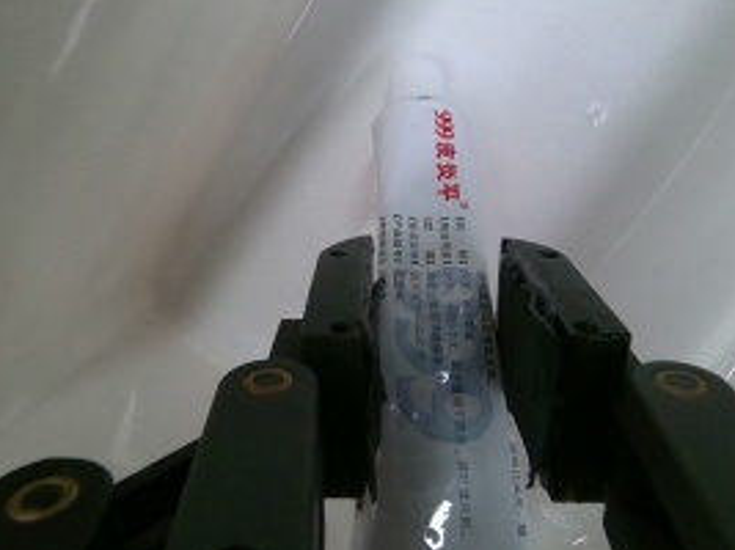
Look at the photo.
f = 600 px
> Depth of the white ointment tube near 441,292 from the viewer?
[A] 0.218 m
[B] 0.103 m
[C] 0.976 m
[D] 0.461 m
B
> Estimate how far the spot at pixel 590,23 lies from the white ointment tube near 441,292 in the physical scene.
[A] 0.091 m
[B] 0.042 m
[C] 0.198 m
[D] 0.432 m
A
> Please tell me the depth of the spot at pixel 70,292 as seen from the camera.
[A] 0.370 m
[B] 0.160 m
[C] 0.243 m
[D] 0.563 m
B
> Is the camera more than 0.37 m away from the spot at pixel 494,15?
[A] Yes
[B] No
B
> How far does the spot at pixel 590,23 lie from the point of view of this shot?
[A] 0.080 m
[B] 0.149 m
B
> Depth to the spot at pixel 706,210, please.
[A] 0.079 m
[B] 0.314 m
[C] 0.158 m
C
